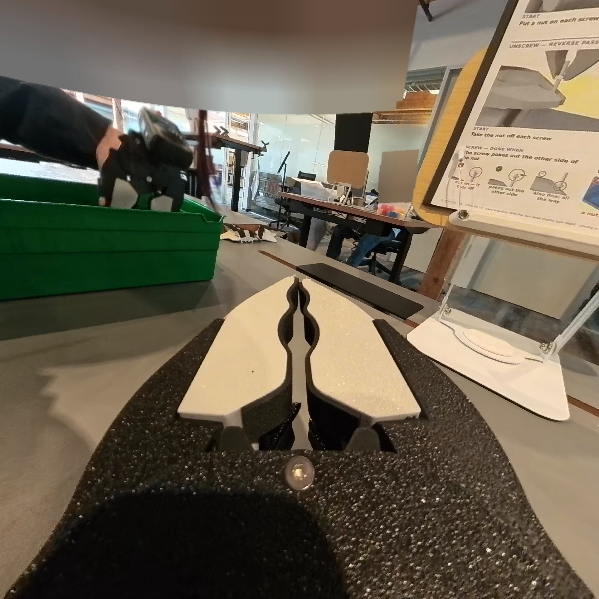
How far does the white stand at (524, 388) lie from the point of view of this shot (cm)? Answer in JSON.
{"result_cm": 28.2}
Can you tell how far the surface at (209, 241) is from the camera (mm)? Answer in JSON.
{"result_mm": 365}
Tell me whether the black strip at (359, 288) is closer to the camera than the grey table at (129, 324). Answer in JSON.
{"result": false}
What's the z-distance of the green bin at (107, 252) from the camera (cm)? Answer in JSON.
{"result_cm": 29.1}
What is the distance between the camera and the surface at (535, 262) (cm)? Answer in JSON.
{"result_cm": 287.6}
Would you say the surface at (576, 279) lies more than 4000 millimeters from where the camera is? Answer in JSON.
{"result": false}
